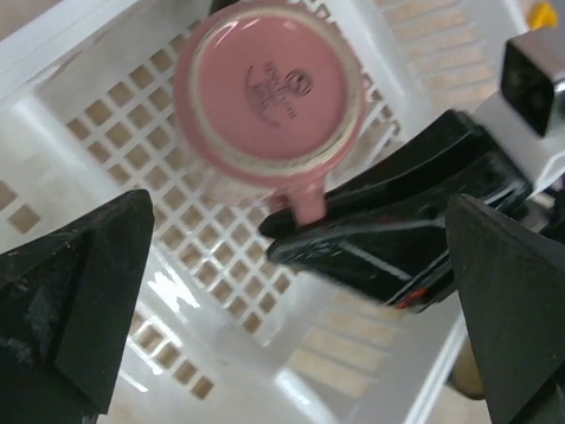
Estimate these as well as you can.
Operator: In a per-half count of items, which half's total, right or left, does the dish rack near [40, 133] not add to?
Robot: right
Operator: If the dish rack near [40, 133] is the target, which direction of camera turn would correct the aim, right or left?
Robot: left
